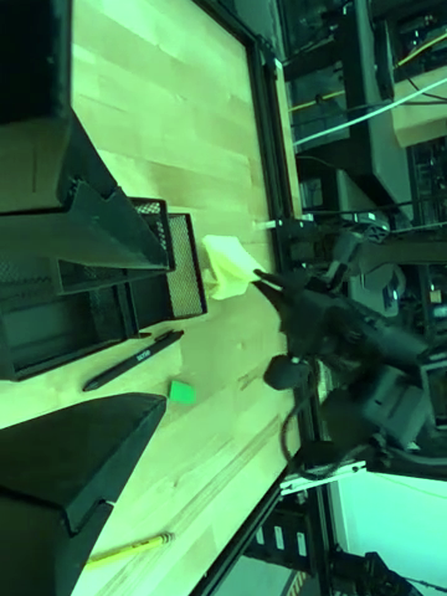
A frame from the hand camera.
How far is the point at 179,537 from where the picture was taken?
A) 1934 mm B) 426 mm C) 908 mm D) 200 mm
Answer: B) 426 mm
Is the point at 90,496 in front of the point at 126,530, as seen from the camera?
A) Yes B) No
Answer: A) Yes
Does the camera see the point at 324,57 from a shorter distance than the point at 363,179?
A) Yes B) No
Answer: B) No
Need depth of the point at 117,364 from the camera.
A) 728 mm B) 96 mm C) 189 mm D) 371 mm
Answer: D) 371 mm
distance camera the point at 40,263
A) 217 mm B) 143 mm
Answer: A) 217 mm
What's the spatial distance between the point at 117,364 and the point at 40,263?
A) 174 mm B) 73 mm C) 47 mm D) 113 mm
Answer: A) 174 mm
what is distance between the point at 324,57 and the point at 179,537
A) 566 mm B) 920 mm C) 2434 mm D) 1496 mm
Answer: C) 2434 mm
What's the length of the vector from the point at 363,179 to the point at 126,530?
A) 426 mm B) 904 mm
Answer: B) 904 mm
